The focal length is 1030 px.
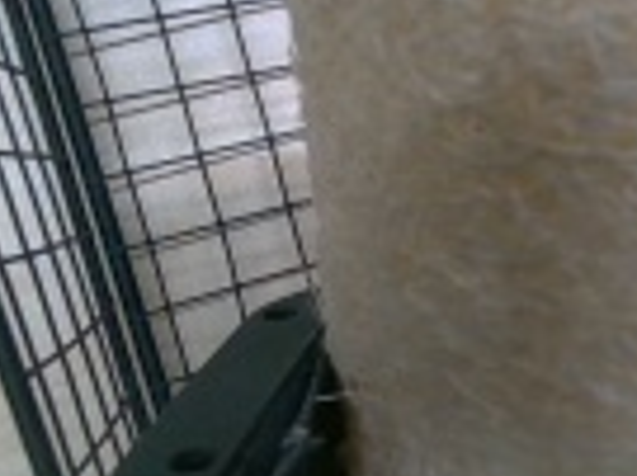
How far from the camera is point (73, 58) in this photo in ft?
0.658

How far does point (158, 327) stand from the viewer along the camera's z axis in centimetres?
20.2

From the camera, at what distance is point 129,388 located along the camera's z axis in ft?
0.657

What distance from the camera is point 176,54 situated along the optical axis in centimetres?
20.2

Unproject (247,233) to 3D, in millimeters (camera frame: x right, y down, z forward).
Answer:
(-12, -1, 204)

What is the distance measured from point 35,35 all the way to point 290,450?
0.138 metres

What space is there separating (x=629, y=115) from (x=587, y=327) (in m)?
0.012

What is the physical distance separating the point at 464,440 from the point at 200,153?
145mm

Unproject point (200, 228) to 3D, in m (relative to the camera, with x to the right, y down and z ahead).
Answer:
(-0.020, -0.002, 0.202)

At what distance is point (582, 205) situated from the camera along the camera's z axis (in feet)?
0.173

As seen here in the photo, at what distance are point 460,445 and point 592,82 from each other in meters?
0.025

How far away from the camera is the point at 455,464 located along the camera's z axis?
0.211ft

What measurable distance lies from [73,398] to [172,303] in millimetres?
24

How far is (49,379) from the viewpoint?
0.654 ft

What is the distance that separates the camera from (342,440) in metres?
0.080

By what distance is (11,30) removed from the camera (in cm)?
19.6

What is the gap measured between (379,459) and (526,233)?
0.024 meters

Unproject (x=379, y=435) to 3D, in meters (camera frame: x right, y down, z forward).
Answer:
(0.004, 0.014, 0.071)
